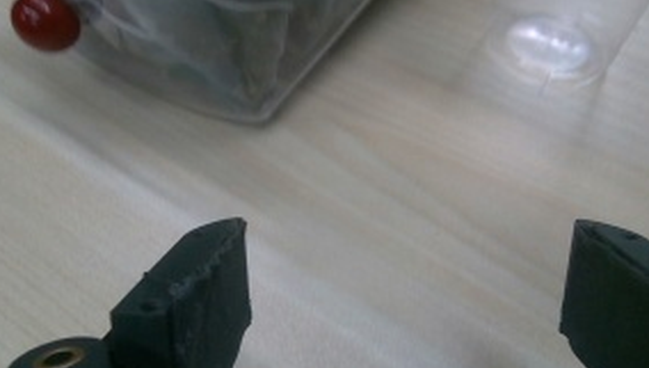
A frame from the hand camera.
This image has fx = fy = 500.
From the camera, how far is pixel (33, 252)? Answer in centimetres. 14.1 cm
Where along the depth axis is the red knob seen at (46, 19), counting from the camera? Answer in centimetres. 14.8 cm
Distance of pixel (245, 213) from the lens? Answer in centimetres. 14.7 cm
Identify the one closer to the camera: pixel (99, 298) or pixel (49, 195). Pixel (99, 298)
